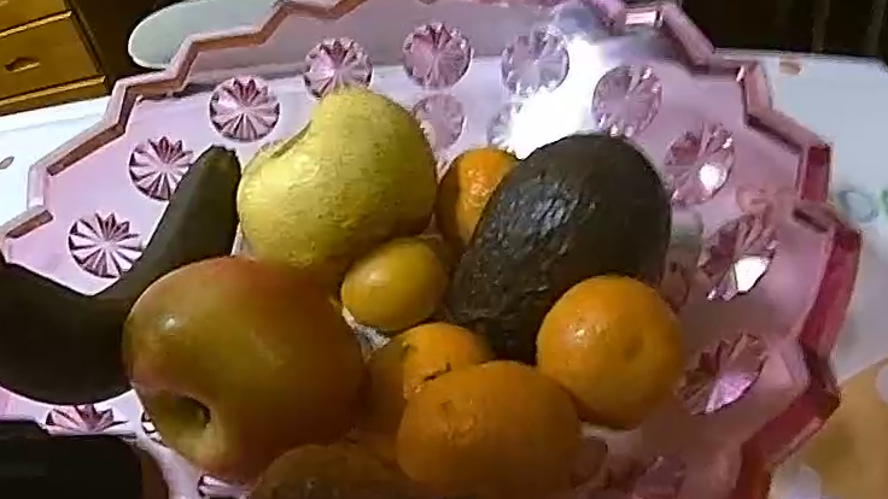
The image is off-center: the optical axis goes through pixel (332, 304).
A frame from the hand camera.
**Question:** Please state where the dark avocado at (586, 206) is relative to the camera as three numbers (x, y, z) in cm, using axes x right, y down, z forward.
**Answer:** (7.1, -3.4, 20.0)

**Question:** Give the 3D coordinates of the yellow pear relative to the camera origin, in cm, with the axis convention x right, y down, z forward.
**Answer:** (-0.4, -4.2, 23.6)

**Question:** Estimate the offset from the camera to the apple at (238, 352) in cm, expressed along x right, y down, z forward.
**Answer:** (-2.5, 0.6, 18.2)

